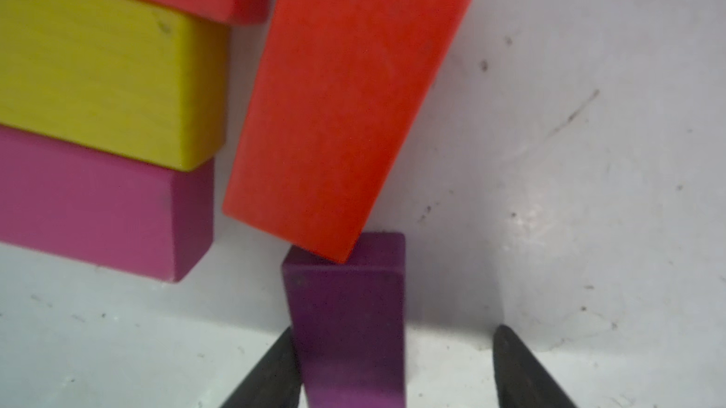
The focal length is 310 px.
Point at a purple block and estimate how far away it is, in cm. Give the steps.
Position in the image: (349, 335)
Edge pixels: (292, 333), (404, 333)
Span in the image = 404 − 292 = 112 px
True span ≈ 2.8 cm
Depth = focal length × true span / span in the image = 310 × 2.8 / 112 = 7.8 cm
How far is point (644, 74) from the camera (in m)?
0.066
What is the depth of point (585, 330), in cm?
9.4
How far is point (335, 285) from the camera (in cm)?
7.3
